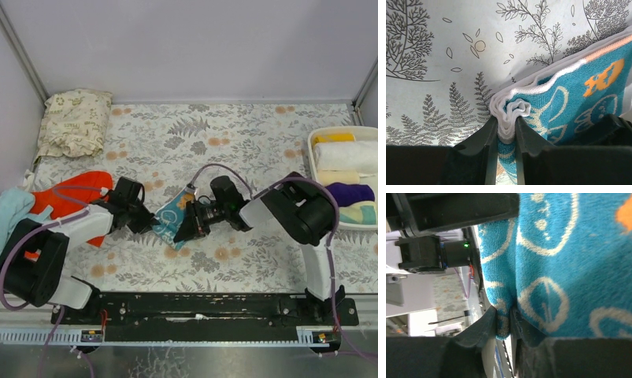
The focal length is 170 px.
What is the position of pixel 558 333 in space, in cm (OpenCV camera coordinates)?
(2.8, 2.8, 9.7)

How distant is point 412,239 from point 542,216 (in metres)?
0.332

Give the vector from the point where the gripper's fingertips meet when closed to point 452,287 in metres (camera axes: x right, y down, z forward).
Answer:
(-0.742, 0.009, 2.038)

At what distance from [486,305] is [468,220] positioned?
0.817ft

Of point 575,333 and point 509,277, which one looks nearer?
point 575,333

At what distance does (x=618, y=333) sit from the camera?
65 millimetres

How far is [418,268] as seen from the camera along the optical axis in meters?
0.347

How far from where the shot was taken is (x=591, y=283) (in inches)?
2.90

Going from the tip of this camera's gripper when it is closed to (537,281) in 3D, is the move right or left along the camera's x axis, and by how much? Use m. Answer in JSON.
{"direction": "right", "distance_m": 0.024}

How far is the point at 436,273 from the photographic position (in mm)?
383

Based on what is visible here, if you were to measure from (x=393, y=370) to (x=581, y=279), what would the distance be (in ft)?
0.248

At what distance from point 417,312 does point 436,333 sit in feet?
2.009

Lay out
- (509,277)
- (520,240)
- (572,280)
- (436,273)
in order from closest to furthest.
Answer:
(572,280) < (520,240) < (509,277) < (436,273)

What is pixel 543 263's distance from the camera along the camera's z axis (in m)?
0.102

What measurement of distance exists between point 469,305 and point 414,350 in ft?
2.444

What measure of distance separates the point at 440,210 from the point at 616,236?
0.113m

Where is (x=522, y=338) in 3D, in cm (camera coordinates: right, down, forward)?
(0.6, 2.3, 7.4)

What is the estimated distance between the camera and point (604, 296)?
6.9cm

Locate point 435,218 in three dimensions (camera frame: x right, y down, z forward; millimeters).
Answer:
(-55, -49, 121)

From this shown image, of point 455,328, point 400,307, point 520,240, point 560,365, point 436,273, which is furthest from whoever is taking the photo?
point 455,328

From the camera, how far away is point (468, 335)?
77mm

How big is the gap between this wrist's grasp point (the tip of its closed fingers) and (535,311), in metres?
0.042

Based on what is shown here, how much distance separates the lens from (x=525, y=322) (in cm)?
10.0

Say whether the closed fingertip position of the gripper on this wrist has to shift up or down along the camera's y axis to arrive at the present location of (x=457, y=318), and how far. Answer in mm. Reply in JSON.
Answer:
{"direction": "down", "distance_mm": 396}

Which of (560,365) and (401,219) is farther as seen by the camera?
(401,219)

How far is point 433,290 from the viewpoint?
214.0 centimetres

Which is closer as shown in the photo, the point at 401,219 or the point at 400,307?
the point at 401,219
